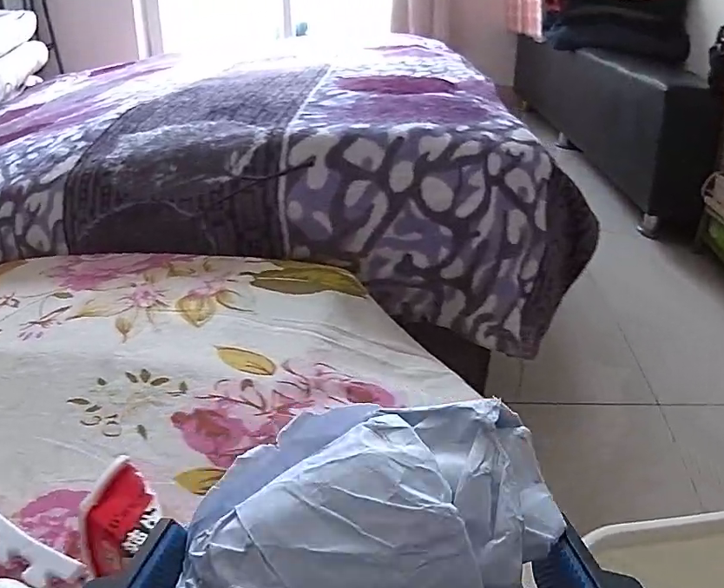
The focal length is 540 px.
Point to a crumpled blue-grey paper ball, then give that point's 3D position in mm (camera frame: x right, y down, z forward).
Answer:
(373, 535), at (2, 43, 88)

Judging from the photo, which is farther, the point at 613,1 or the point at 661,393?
the point at 613,1

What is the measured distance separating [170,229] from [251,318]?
0.20 m

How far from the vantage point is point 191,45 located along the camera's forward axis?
8.048 feet

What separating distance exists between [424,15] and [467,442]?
2.44 meters

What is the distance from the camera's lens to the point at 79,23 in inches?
88.19

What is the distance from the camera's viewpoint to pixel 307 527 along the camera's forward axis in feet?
0.30

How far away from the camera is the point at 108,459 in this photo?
11.78 inches

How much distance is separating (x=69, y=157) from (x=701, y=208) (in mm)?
1266

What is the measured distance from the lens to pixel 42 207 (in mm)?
556

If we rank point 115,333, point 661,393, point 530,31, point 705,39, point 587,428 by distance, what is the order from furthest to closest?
point 530,31 → point 705,39 → point 661,393 → point 587,428 → point 115,333

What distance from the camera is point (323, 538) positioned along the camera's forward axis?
0.291 ft

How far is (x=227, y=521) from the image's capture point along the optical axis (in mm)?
95

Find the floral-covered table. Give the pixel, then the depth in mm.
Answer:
(113, 370), 362 mm

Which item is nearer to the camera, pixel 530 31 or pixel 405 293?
pixel 405 293

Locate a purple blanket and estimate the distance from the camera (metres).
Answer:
[217, 161], 0.546 metres

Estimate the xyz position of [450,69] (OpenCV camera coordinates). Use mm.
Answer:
(168, -442, 967)

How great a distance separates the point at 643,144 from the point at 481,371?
2.700ft

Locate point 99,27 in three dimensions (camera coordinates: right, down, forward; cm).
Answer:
(-131.2, -142.8, 227.0)

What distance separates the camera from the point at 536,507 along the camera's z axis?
0.323 feet
